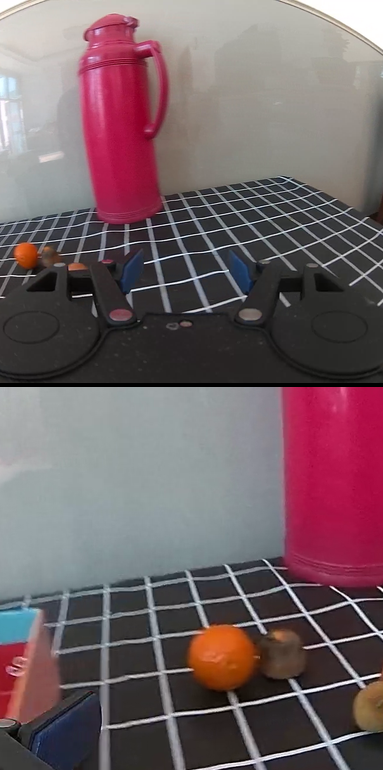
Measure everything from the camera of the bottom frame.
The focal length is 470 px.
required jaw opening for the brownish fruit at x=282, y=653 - 0.03 meters
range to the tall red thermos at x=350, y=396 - 0.36 meters
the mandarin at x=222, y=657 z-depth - 0.27 meters
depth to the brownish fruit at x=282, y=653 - 0.29 meters
